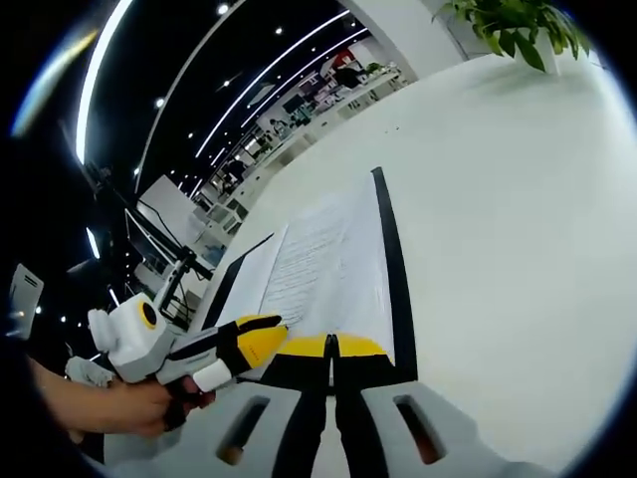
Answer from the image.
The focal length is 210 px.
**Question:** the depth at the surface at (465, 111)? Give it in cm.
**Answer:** 27 centimetres

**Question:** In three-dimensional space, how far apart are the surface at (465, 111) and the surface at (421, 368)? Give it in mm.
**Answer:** 413 millimetres

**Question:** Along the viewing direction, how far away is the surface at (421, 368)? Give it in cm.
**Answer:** 11 centimetres

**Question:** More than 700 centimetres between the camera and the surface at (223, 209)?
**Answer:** No

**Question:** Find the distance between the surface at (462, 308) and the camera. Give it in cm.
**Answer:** 12 centimetres

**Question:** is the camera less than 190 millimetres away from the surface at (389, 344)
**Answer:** Yes

